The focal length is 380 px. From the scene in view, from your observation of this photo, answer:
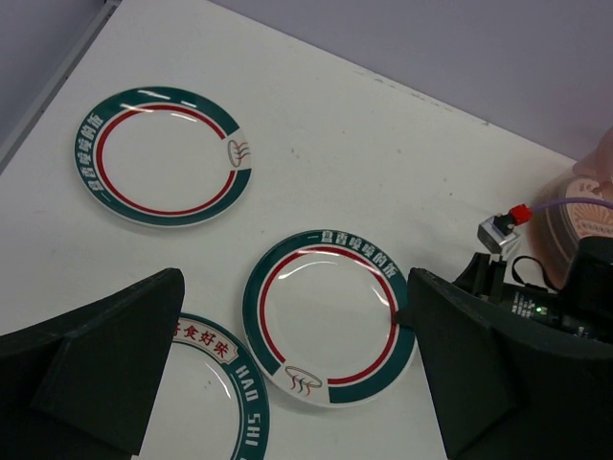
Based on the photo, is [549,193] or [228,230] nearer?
[228,230]

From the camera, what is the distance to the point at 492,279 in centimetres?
38.8

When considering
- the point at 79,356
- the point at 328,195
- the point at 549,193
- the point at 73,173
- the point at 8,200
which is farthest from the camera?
the point at 549,193

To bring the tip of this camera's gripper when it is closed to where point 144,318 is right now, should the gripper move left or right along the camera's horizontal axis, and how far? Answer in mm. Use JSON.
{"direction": "left", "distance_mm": 45}

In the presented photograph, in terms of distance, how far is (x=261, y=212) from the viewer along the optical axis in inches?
18.48

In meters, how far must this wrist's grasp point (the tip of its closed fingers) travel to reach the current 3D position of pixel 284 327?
0.280

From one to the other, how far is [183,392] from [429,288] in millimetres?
313

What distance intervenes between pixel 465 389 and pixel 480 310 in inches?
0.83

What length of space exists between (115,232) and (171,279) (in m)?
0.307

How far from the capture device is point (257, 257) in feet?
1.452

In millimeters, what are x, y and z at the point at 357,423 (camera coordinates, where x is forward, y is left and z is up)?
(403, -53, -204)

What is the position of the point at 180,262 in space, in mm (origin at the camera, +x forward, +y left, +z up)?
(411, 142, -30)

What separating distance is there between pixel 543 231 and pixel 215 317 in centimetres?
53.6

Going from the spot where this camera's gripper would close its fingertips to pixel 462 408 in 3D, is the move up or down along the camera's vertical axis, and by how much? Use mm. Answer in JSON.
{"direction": "down", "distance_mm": 30}

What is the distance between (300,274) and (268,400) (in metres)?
0.142

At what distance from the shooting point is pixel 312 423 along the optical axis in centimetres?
38.9

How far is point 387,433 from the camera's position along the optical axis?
40.9 cm

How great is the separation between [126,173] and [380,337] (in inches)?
13.93

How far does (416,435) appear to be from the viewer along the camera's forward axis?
419 mm

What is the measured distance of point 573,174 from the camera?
613mm

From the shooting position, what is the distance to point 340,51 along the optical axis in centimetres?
64.1

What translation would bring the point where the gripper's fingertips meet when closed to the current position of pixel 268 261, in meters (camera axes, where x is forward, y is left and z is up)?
(0.283, 0.041, -0.014)

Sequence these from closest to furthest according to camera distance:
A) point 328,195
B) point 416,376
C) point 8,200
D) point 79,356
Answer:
point 79,356, point 8,200, point 416,376, point 328,195

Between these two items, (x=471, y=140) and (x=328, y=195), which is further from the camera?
(x=471, y=140)

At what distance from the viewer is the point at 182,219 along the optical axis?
41.9 centimetres

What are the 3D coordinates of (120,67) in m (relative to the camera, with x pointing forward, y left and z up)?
(0.489, 0.250, 0.221)

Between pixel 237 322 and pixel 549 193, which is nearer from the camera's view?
pixel 237 322
